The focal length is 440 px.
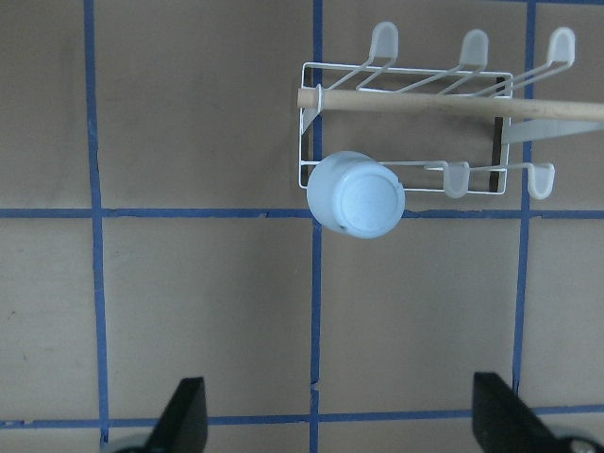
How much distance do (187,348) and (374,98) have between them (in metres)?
0.348

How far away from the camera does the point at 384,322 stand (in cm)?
50.5

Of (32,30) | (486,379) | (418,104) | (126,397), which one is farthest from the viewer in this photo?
(126,397)

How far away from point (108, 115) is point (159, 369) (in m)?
0.285

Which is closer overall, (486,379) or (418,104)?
(486,379)

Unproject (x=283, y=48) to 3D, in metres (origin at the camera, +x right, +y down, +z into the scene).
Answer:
(-0.026, -0.188, 0.468)

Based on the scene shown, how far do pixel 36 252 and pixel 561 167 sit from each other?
0.594m

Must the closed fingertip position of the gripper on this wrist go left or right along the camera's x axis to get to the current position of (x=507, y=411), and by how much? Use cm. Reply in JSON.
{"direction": "right", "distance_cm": 4.5}

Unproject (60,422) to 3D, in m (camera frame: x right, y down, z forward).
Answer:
(-0.280, 0.226, 0.492)

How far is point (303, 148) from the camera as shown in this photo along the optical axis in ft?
1.569

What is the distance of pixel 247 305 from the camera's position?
49.3 cm

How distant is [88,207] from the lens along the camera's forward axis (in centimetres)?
47.1

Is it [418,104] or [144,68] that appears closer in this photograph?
[418,104]

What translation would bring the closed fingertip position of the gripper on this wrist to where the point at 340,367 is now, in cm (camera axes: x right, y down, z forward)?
(2.7, 10.7, 34.8)

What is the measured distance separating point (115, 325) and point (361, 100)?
36.8 centimetres

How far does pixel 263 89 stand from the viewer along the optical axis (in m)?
0.471

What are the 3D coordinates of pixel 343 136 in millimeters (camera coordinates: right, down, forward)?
(40, -96, 481)

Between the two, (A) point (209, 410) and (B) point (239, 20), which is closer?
(B) point (239, 20)

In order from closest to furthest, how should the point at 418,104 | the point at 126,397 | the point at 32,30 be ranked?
the point at 418,104 → the point at 32,30 → the point at 126,397

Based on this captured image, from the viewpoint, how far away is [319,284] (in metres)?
0.496

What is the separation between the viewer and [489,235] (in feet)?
1.649

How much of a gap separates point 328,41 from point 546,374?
46.5 cm

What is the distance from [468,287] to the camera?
50.7 cm

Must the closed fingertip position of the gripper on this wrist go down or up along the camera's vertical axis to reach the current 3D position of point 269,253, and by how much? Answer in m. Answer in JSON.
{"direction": "up", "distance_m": 0.027}

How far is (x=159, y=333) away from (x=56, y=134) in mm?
242

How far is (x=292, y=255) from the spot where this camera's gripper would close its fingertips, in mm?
333

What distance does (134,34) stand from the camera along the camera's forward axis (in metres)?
0.457
